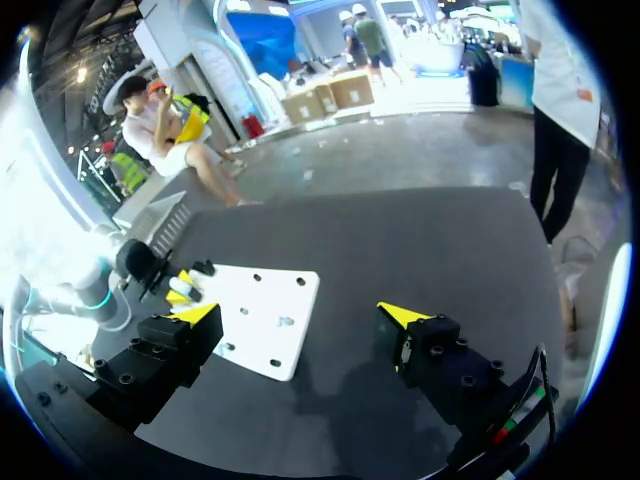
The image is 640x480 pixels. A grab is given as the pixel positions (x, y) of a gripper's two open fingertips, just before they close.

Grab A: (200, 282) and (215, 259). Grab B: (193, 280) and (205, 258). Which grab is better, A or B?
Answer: A

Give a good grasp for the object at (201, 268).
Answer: [[201, 282], [214, 259]]

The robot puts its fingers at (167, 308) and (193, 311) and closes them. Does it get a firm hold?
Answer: No

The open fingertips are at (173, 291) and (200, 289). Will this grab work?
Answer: Yes

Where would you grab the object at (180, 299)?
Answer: [[185, 270], [185, 303]]

